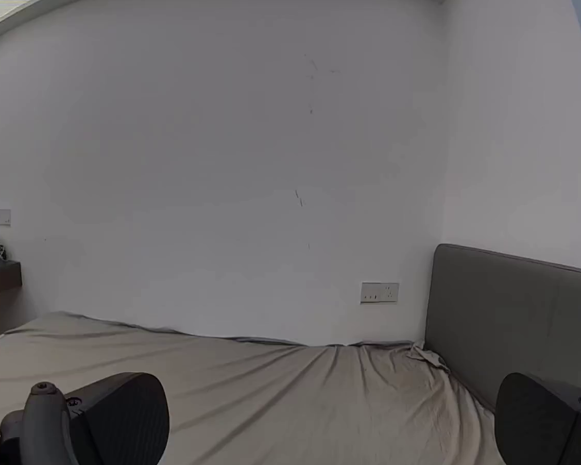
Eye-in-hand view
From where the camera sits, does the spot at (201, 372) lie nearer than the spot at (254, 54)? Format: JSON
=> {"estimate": true}
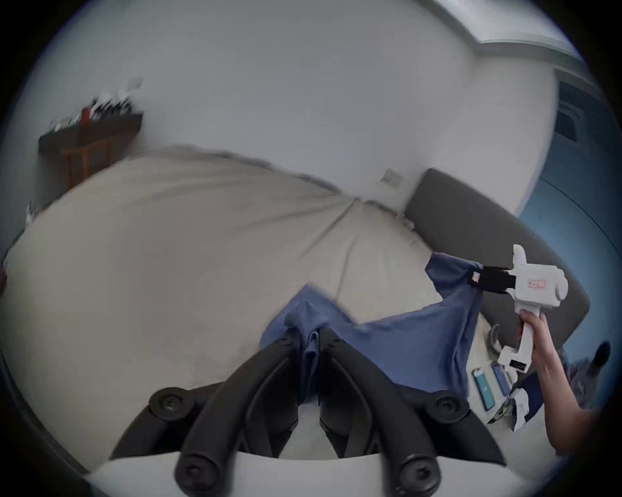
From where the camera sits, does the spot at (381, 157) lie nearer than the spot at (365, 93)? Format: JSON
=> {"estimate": false}
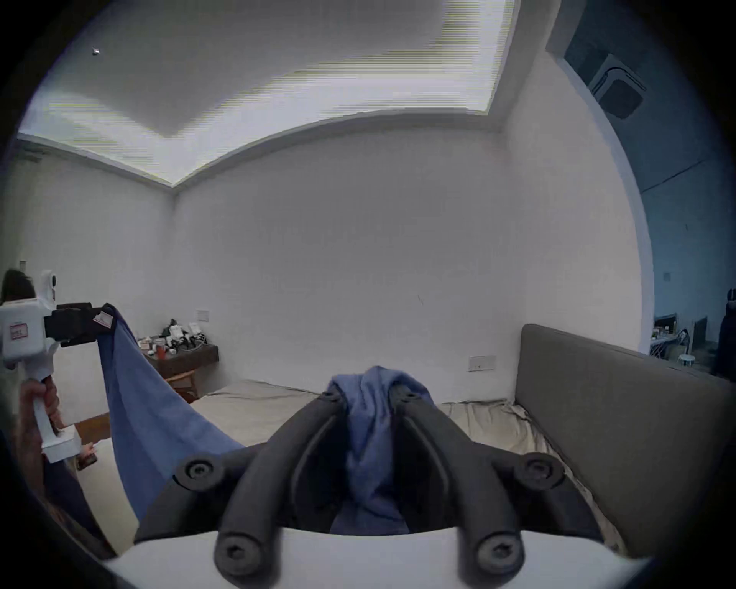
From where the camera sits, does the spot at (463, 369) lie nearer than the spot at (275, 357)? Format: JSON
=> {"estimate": true}
